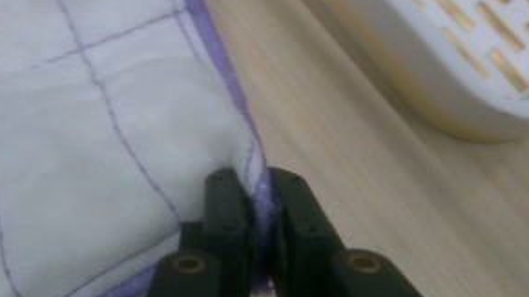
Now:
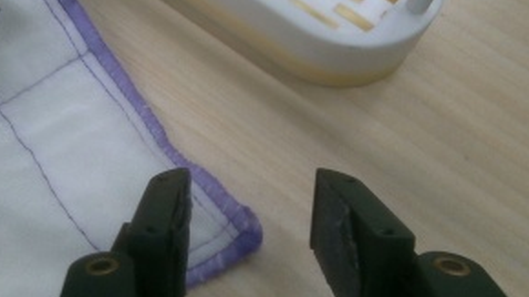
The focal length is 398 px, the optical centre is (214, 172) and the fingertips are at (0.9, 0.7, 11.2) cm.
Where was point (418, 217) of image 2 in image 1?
out of view
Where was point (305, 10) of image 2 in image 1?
[456, 46]
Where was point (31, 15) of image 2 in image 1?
out of view
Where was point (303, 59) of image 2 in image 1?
[436, 100]
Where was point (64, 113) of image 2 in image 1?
[148, 67]
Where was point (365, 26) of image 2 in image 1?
[519, 84]
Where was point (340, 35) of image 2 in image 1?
[493, 93]
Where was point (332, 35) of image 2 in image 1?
[485, 90]
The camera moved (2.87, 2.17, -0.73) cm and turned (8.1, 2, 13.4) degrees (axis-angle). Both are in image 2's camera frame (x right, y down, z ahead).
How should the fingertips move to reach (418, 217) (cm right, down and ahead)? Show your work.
Same point in image 1: out of view, so can't triangulate
Estimated depth ≈ 13.8 cm
Right of the camera = (x - centre x) · depth / focal length = (418 - 214) · 13.8 / 398 = 7.1 cm
Down from the camera = (y - centre y) · depth / focal length = (217 - 172) · 13.8 / 398 = 1.6 cm
From the fingertips = (right, down, depth) - fingertips = (7.1, 1.6, 13.8) - (0.9, 0.7, 11.2) = (6.2, 0.9, 2.6) cm
Would closing now pinch that exact spot? no
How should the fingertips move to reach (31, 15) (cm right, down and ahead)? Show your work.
Same point in image 1: out of view, so can't triangulate
Estimated depth ≈ 16.4 cm
Right of the camera = (x - centre x) · depth / focal length = (31 - 214) · 16.4 / 398 = -7.5 cm
Down from the camera = (y - centre y) · depth / focal length = (15 - 172) · 16.4 / 398 = -6.5 cm
From the fingertips = (right, down, depth) - fingertips = (-7.5, -6.5, 16.4) - (0.9, 0.7, 11.2) = (-8.4, -7.2, 5.2) cm
Would closing now pinch that exact spot? no
